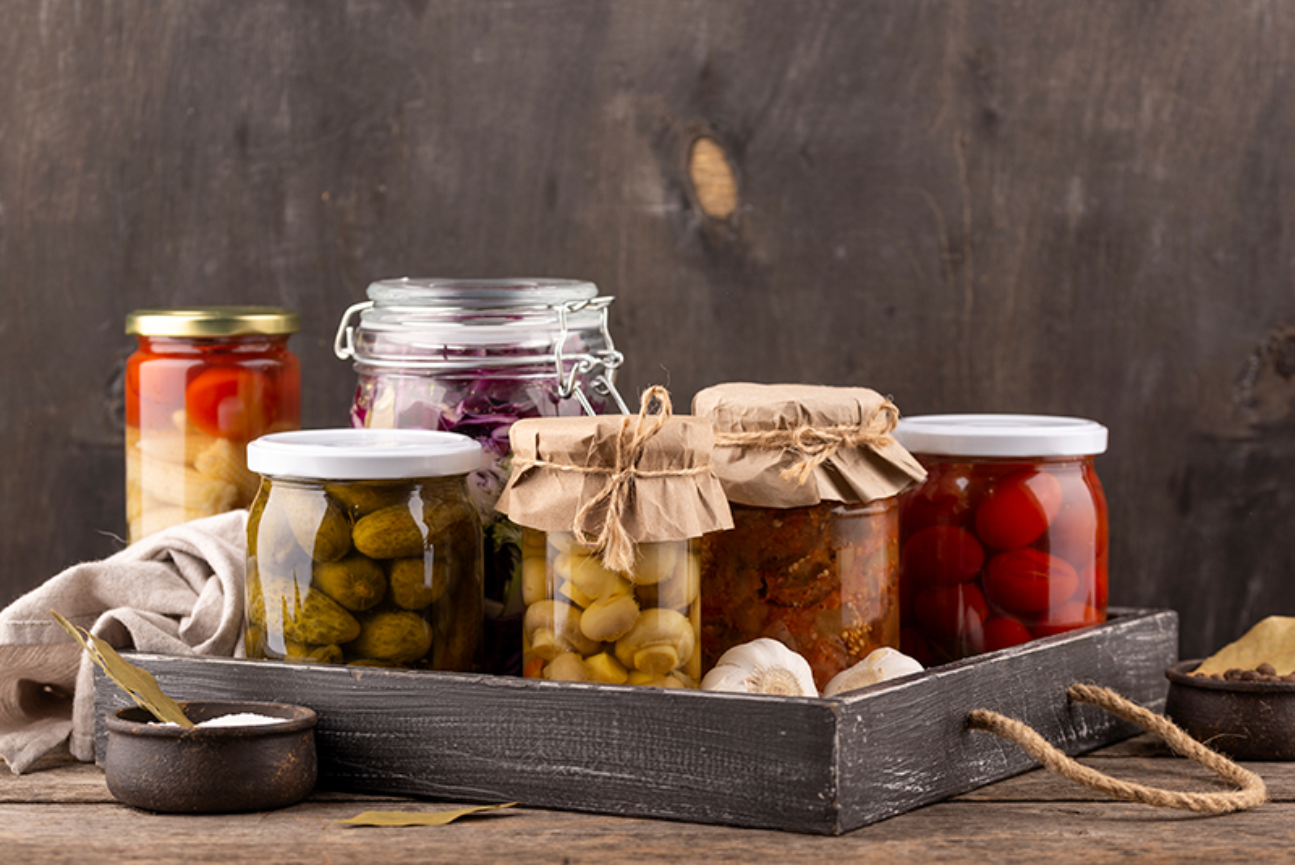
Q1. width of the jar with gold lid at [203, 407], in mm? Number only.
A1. 77

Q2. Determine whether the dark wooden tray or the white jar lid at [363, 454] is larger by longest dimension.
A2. dark wooden tray

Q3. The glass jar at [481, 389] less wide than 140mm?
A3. yes

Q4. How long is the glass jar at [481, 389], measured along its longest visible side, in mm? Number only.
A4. 160

